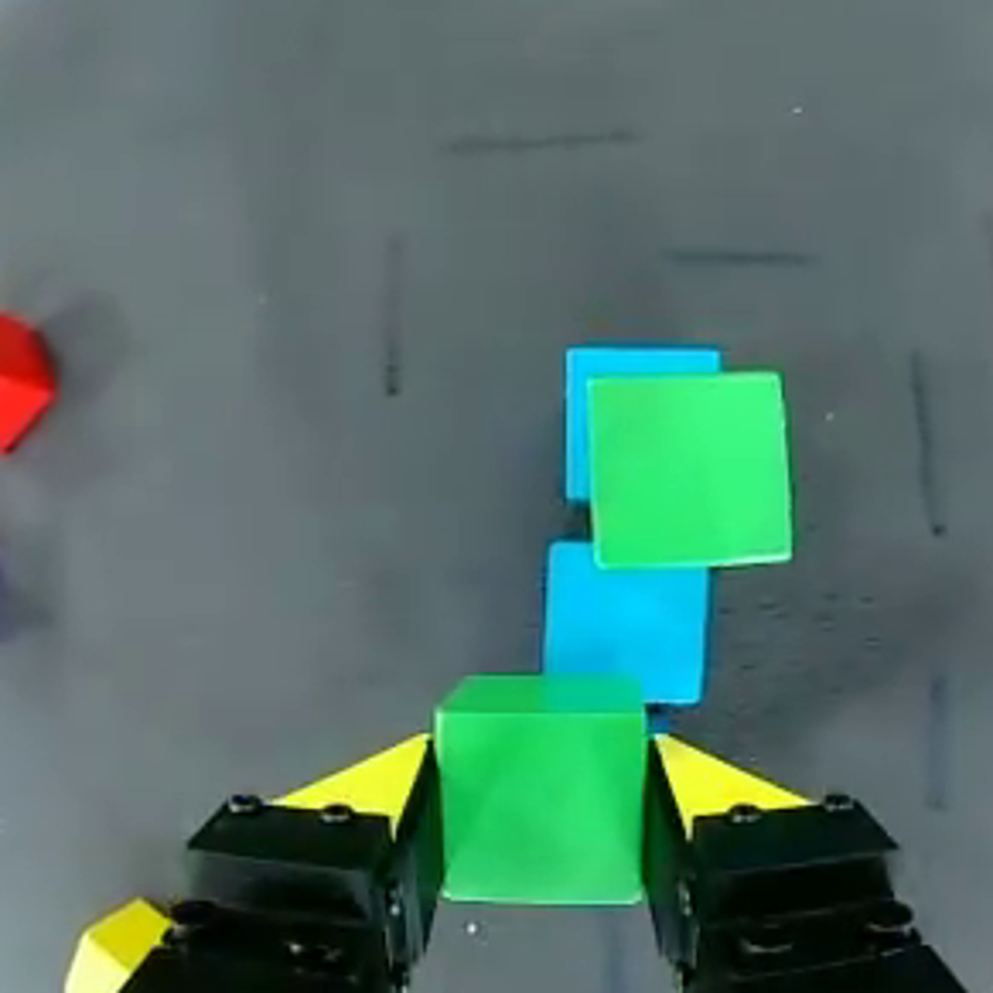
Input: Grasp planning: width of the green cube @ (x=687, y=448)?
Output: Approx. 1.2 inches
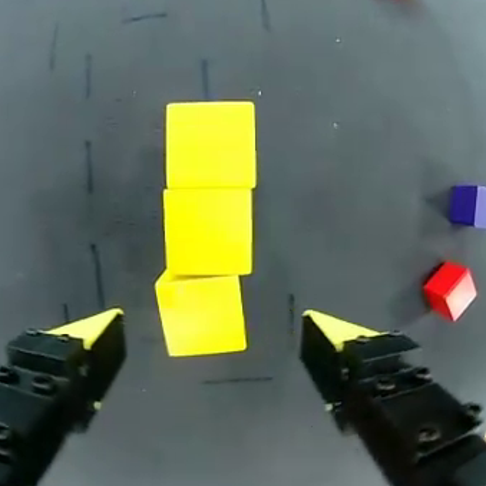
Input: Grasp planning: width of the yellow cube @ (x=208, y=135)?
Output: Approx. 1.2 inches
